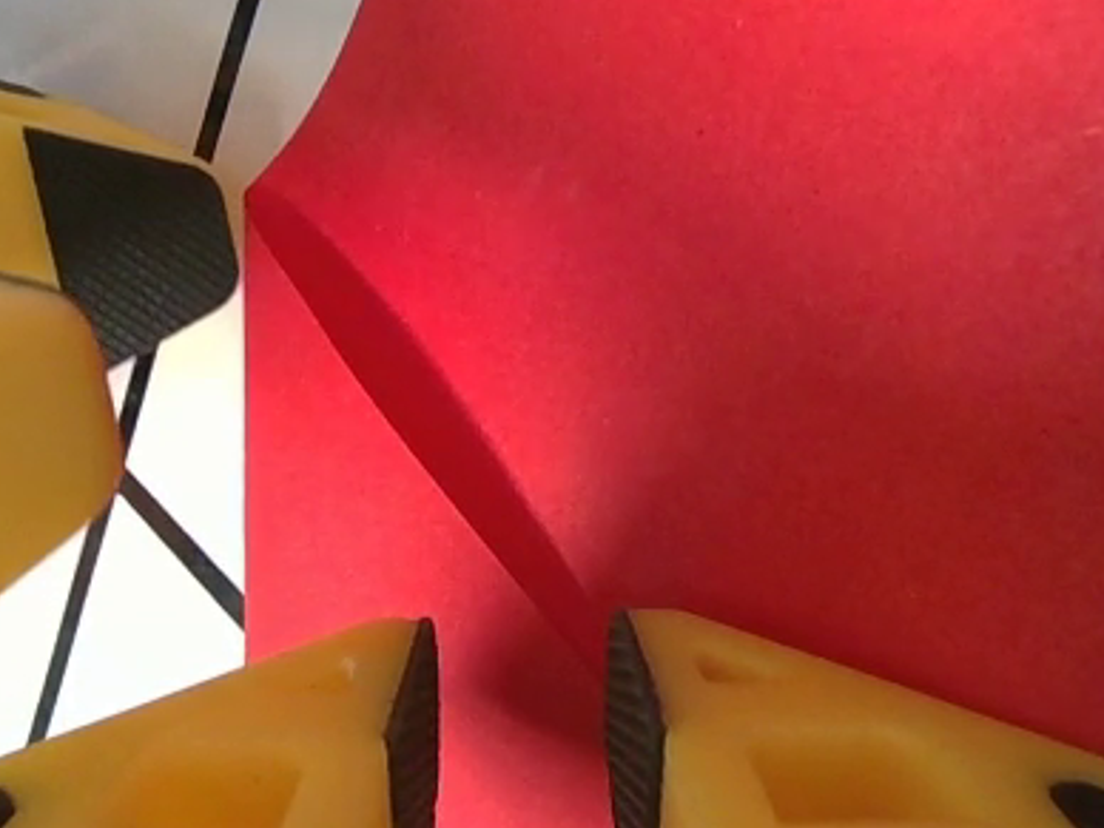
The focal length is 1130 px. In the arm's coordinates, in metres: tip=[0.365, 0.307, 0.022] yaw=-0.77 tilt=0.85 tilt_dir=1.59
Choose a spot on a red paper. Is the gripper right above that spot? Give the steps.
Red paper: at (857, 132)
Spot straight below the gripper: (560, 661)
Offset right in the image ~ 0.029 m
Offset up in the image ~ 0.042 m
Image right, in the arm's axes = (cos(yaw), sin(yaw)) = (cos(-0.77), sin(-0.77)) = (0.718, -0.696)
Image up, in the arm's axes = (-sin(yaw), cos(yaw)) = (0.696, 0.718)
Move = offset right * image right + offset up * image up = 0.029 * (0.718, -0.696) + 0.042 * (0.696, 0.718) = (0.050, 0.010) m
Goal = tip + move = (0.365, 0.307) + (0.050, 0.010) = (0.415, 0.317) m
Distance to move = sqrt(0.050**2 + 0.010**2) = 0.051 m
Lined up (within 0.02 m)? 0.051 >= 0.02, so no
